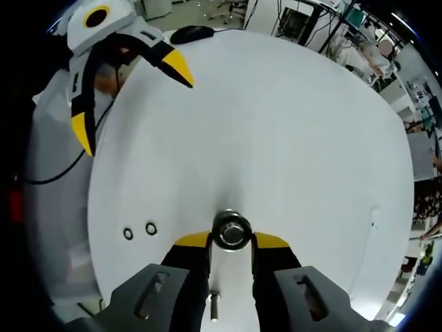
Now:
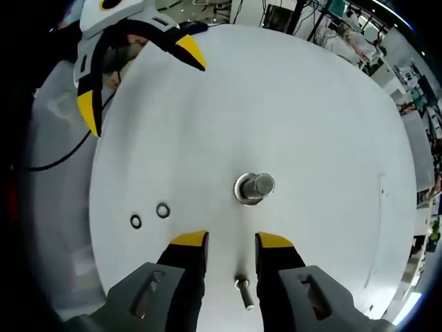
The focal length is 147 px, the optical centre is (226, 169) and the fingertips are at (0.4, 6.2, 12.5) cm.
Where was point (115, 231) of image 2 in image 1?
[110, 239]
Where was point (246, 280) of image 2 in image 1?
[218, 295]
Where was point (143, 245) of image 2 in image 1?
[134, 254]
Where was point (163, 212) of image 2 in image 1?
[151, 230]
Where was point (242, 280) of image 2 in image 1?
[215, 295]
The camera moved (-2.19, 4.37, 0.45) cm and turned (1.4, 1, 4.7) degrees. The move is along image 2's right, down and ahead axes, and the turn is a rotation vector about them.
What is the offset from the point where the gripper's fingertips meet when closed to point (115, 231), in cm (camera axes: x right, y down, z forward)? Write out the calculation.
In image 1: (110, 239)
Lens distortion: too large to triangulate
Estimated depth ≈ 15.0 cm
Right of the camera ≈ -15.7 cm
Down from the camera ≈ 8.8 cm
From the fingertips = (right, down, depth) - fingertips = (-15.7, 8.8, 15.0) - (0.4, 6.2, 12.5) = (-16.1, 2.6, 2.5) cm
Between the fingers? no
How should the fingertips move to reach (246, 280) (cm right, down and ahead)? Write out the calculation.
In image 1: (218, 295)
Lens distortion: too large to triangulate
Estimated depth ≈ 14.2 cm
Right of the camera ≈ 2.5 cm
Down from the camera ≈ 13.7 cm
From the fingertips = (right, down, depth) - fingertips = (2.5, 13.7, 14.2) - (0.4, 6.2, 12.5) = (2.1, 7.5, 1.7) cm
Between the fingers? no
